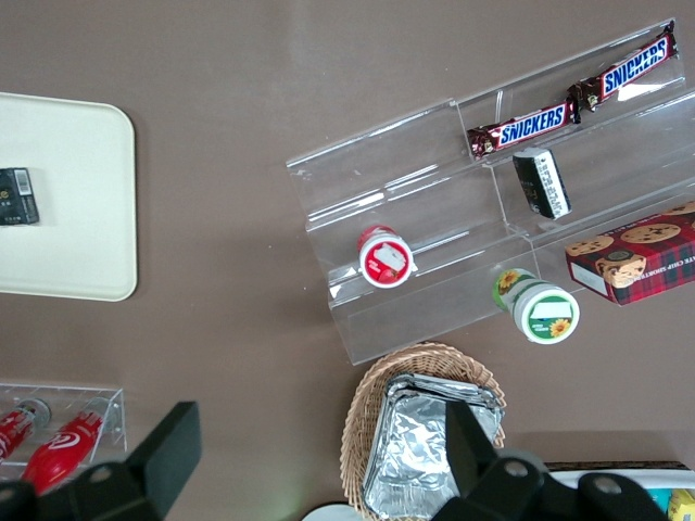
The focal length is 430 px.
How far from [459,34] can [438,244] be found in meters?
0.264

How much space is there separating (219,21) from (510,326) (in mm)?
553

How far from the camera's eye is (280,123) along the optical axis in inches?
21.65

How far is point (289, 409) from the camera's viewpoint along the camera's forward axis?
649 millimetres

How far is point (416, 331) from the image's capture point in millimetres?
495

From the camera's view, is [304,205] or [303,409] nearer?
[304,205]

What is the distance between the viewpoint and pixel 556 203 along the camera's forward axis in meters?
0.444

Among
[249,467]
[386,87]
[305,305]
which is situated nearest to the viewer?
[386,87]

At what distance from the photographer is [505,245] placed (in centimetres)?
55.7

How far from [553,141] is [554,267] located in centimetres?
18.4

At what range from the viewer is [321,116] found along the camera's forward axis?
0.548 meters

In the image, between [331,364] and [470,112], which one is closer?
[470,112]

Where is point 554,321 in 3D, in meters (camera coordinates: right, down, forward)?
(0.167, 0.054, 0.361)

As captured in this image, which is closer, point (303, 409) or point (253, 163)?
point (253, 163)

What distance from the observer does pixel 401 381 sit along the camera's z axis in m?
0.574

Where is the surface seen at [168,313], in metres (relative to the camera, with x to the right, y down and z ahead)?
(-0.261, 0.079, 0.610)

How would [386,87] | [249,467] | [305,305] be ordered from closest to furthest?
[386,87] < [305,305] < [249,467]

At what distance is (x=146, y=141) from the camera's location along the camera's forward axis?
554 mm

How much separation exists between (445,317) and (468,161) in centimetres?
21.4

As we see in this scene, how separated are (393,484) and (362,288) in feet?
0.872

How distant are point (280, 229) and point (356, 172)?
5.07 inches

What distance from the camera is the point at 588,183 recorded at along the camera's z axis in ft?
1.885

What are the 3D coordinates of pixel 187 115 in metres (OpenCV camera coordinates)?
(-0.210, -0.179, 0.546)
